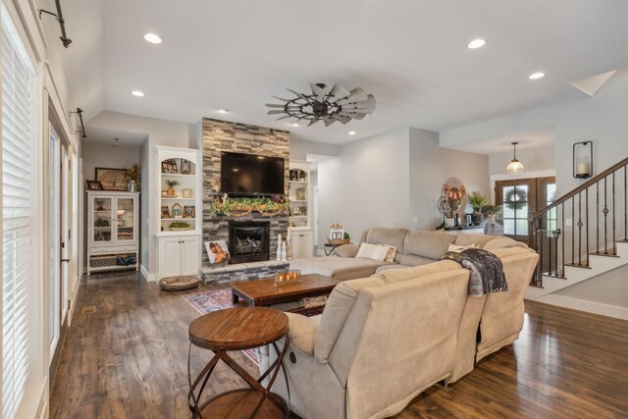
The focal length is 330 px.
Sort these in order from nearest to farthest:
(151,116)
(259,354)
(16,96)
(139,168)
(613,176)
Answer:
(16,96) < (259,354) < (613,176) < (151,116) < (139,168)

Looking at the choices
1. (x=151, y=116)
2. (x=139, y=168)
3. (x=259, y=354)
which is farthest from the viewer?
(x=139, y=168)

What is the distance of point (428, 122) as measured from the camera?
616 centimetres

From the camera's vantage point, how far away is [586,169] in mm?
4789

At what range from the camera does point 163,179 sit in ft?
20.4

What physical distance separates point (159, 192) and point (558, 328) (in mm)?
6168

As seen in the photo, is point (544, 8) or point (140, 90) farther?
point (140, 90)

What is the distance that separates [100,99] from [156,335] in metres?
3.68

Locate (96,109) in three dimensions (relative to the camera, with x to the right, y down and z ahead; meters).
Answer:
(-3.48, -1.60, 5.23)

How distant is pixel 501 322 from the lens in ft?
9.70

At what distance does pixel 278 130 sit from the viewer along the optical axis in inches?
268

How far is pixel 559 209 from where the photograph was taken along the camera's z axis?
5375 mm

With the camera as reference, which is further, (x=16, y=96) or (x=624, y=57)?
(x=624, y=57)

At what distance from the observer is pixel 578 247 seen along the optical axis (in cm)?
493

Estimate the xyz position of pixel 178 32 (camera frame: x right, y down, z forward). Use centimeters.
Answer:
(-130, -169, 312)

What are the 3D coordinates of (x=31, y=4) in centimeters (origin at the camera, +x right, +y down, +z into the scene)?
(-140, -102, 162)

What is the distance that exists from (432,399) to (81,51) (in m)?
4.31

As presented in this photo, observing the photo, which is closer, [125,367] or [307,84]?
[125,367]

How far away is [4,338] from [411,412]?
2.25m

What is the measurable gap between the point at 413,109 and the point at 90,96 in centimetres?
482

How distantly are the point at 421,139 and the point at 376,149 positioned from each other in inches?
39.1

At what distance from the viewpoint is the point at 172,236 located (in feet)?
19.2

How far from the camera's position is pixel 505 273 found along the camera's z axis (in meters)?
2.77
